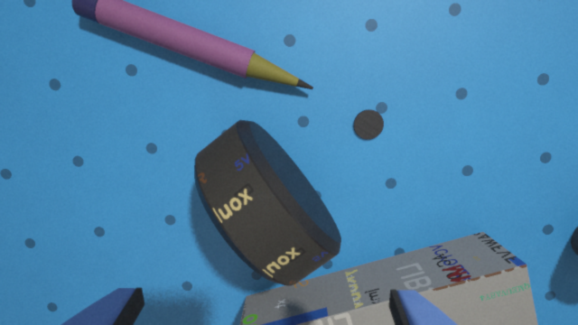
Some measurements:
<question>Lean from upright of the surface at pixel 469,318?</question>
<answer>90°</answer>
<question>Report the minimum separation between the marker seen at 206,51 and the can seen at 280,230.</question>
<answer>0.028 m</answer>
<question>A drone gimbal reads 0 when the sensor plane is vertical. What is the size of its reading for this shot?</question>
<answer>78°</answer>
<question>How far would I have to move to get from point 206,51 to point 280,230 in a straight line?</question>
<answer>0.112 m</answer>
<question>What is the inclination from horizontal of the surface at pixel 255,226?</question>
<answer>6°</answer>
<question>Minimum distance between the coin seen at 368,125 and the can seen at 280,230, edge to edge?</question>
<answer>0.042 m</answer>
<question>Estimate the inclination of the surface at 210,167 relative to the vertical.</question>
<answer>39°</answer>
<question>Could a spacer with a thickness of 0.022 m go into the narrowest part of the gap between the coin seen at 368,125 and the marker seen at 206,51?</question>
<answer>yes</answer>
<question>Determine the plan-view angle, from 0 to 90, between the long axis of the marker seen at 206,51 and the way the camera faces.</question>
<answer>73°</answer>
